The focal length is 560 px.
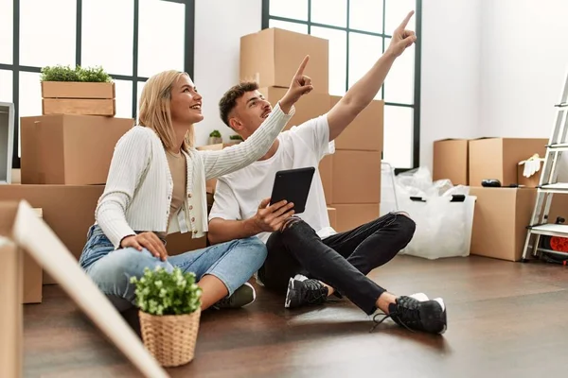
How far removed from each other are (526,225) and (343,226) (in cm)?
112

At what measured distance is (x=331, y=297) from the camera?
222cm

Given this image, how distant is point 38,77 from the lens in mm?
3076

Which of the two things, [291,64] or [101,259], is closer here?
[101,259]

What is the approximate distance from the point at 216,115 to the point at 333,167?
0.80m

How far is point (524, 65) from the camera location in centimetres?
414

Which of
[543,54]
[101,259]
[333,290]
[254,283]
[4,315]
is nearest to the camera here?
[4,315]

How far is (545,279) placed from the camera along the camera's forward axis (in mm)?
2729

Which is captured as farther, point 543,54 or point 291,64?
point 543,54

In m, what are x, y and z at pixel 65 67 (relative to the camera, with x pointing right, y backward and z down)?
(-0.98, -2.51, -0.55)

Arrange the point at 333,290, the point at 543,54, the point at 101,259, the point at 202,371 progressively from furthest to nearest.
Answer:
the point at 543,54, the point at 333,290, the point at 101,259, the point at 202,371

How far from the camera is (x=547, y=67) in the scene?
155 inches

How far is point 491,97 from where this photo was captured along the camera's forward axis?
4.48m

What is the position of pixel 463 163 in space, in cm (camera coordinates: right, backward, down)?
(134, -414, -19)

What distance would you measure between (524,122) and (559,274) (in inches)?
62.9

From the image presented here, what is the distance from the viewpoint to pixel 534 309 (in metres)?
2.07

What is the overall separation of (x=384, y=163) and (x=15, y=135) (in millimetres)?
2353

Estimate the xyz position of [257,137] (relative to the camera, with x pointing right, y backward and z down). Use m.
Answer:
(-0.10, -2.08, -0.19)

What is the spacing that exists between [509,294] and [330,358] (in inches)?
47.5

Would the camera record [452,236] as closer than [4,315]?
No

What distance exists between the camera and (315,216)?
2.27 metres

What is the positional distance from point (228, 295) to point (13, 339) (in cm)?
130

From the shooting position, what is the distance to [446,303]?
7.11ft
